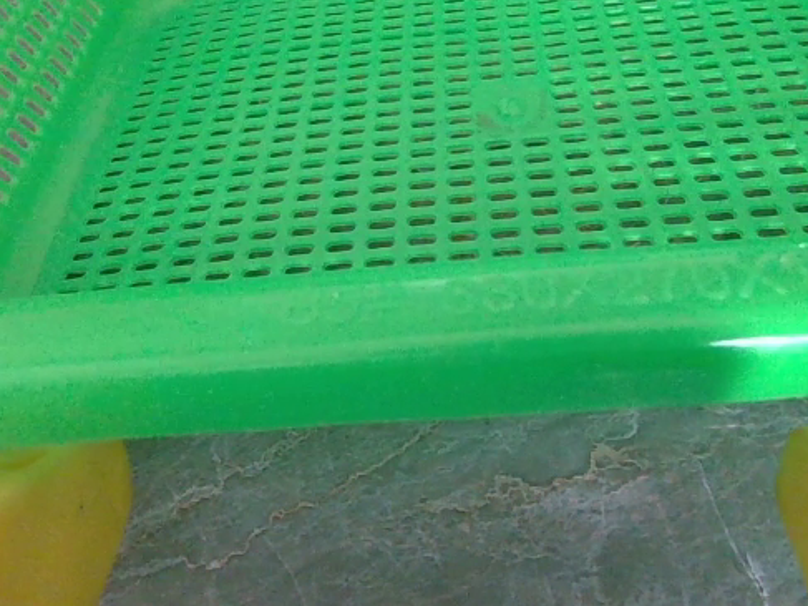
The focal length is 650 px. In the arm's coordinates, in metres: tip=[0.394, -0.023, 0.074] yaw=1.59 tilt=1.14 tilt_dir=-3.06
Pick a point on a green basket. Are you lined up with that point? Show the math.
Green basket: pixel (445, 354)
Spot straight below the gripper: (489, 549)
Offset right in the image ≈ 0.001 m
Offset up in the image ≈ 0.008 m
Image right, in the arm's axes = (cos(yaw), sin(yaw)) = (cos(1.59), sin(1.59)) = (-0.019, 1.000)
Image up, in the arm's axes = (-sin(yaw), cos(yaw)) = (-1.000, -0.019)
Move = offset right × image right + offset up × image up = 0.001 × (-0.019, 1.000) + 0.008 × (-1.000, -0.019) = (-0.008, 0.001) m
New position = tip + move = (0.394, -0.023) + (-0.008, 0.001) = (0.386, -0.022) m
Length of the move = √((-0.008)² + 0.001²) = 0.008 m
Lined up (within 0.02 m)? 0.008 < 0.02, so yes
